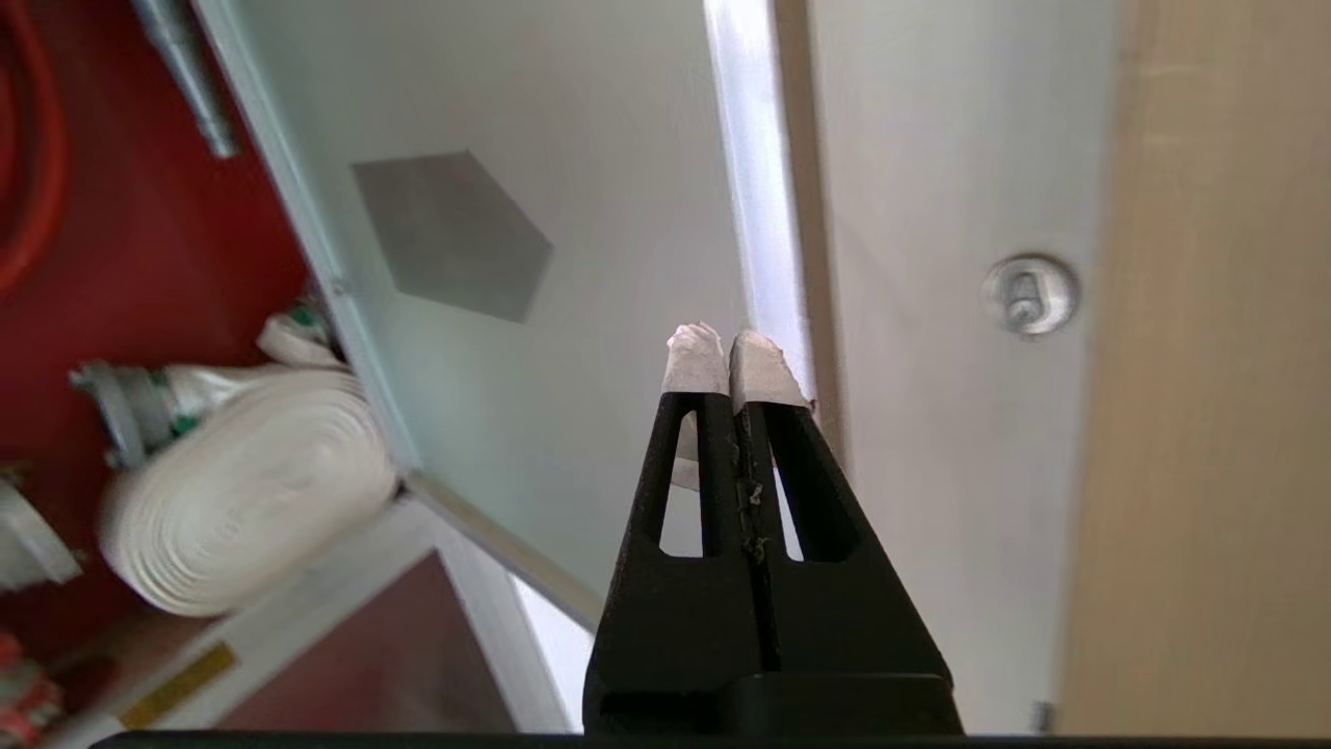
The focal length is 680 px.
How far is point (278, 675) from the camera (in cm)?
69.2
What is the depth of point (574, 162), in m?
0.37
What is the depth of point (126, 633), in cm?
69.8
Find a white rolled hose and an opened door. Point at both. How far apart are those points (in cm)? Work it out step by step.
White rolled hose: at (245, 485), depth ≈ 68.2 cm
Opened door: at (520, 270), depth ≈ 45.5 cm
Gap across the image ≈ 37.8 cm
Depth gap = 68.2 - 45.5 = 22.7 cm
Straight-line distance = sqrt(gap across the image^2 + depth gap^2) = sqrt(37.8^2 + 22.7^2) = 44.1 cm
